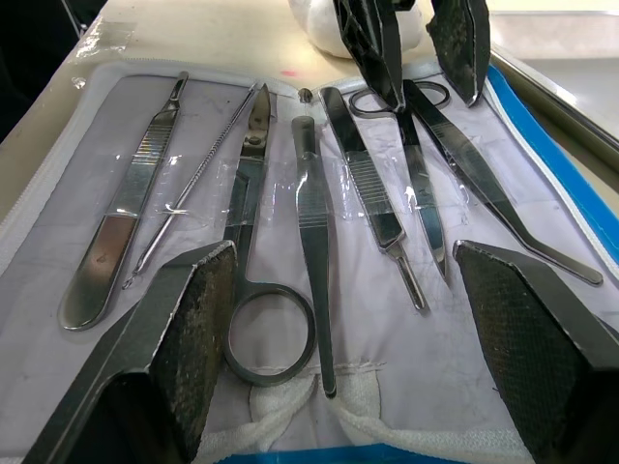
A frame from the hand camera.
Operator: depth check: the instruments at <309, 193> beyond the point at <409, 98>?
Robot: Nope
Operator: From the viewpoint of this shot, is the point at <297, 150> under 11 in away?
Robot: Yep
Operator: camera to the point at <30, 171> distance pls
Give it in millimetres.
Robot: 123
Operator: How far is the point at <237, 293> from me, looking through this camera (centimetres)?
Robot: 9.4
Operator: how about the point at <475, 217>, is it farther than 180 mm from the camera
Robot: Nope
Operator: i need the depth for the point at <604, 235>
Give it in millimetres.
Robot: 107
